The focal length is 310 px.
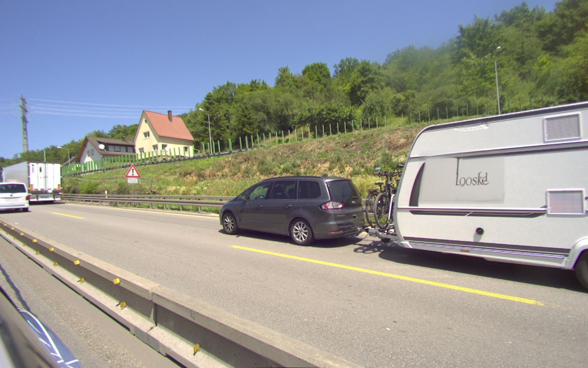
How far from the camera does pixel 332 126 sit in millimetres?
35255

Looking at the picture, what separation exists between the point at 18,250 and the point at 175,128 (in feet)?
187

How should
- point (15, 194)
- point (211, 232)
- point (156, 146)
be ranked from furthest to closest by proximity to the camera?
point (156, 146) → point (15, 194) → point (211, 232)

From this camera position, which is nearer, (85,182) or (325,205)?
(325,205)

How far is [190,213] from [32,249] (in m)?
10.2

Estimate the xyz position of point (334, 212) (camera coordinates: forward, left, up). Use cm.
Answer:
(680, -101, -63)

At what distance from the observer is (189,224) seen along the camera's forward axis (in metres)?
12.4

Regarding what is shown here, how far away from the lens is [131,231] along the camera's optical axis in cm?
1085

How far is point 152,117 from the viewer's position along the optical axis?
57598 millimetres

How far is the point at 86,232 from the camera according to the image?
35.4 ft

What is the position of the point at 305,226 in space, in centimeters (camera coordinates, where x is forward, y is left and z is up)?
(734, -39, -101)

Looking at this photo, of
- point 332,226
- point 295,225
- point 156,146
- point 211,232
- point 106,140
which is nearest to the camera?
point 332,226

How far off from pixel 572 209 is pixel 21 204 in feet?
81.0

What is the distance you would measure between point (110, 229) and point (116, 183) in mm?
21670

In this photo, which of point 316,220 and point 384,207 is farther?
point 316,220

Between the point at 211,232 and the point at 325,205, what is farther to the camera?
the point at 211,232

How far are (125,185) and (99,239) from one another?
20.9m

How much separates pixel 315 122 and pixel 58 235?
3002 centimetres

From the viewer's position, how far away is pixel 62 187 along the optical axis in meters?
28.8

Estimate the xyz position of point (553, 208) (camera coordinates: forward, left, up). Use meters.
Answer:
(4.22, -3.65, -0.34)

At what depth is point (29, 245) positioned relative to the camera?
6776mm

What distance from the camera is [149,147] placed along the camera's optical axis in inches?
2223

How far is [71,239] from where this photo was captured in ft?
30.7
